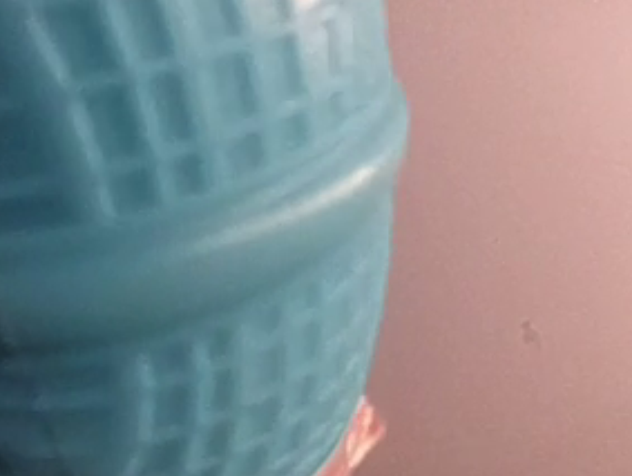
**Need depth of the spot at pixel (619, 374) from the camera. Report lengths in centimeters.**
62.6 cm

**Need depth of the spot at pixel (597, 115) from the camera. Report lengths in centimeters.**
61.0 cm

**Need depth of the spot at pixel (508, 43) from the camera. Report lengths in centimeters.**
61.9 cm

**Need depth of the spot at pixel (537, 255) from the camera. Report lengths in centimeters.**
63.1 cm

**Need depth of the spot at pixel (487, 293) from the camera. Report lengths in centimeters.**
64.2 cm

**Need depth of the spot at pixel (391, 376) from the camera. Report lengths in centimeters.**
66.6 cm

